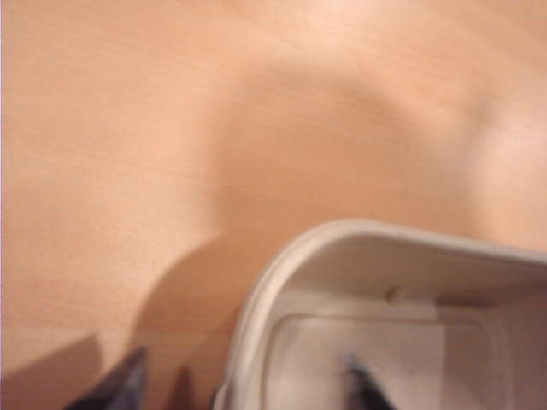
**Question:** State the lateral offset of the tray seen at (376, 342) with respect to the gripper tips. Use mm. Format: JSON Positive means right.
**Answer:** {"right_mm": 50}

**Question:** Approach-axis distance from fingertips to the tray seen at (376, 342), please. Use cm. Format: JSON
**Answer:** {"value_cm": 5.3}

